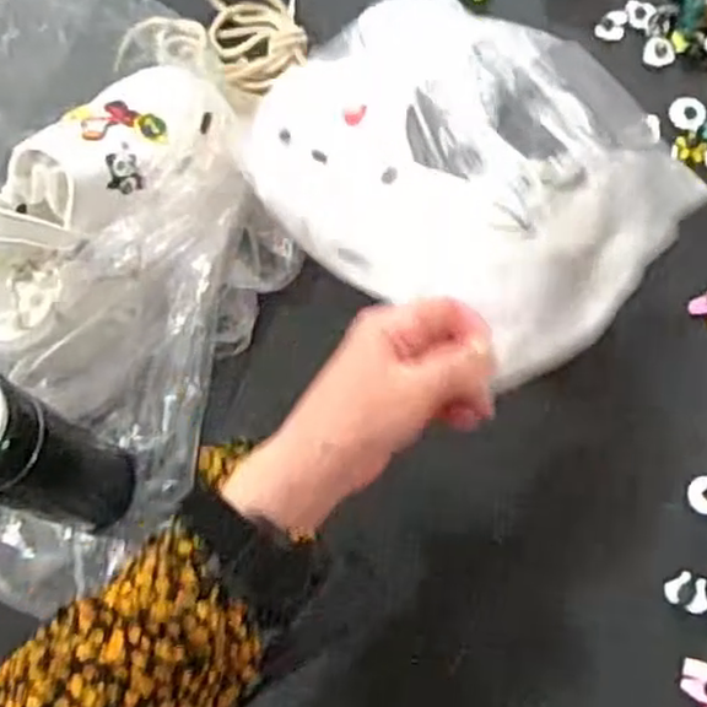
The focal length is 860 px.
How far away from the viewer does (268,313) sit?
26.57 inches

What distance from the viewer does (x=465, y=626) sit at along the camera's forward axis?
1.990ft

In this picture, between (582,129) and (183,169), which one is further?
(183,169)

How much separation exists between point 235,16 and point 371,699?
0.572 metres

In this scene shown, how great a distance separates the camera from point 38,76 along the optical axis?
68.4cm

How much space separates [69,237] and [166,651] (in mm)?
312

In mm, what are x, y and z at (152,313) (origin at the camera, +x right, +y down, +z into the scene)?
(-144, -29, 629)

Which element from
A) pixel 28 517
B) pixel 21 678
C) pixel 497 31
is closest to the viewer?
pixel 21 678

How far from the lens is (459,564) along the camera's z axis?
2.025ft

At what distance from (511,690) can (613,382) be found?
0.766 ft

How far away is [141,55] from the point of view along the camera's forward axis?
75.2 cm

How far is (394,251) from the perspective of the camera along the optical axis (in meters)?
0.517

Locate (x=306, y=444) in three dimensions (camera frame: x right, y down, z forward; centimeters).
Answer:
(-2.2, 4.4, 41.7)

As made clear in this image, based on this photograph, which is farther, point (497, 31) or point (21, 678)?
point (497, 31)

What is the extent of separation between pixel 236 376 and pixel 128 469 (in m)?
0.103

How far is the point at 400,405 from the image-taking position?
42.8cm

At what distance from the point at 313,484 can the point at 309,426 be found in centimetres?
2.8

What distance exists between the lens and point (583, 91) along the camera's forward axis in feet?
1.826

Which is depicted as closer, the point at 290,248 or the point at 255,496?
the point at 255,496

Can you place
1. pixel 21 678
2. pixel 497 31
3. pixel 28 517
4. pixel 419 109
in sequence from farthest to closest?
1. pixel 28 517
2. pixel 497 31
3. pixel 419 109
4. pixel 21 678

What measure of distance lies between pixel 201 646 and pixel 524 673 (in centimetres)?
28.7

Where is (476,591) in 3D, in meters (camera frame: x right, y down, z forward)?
(0.089, 0.169, 0.613)

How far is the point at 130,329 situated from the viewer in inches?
24.74
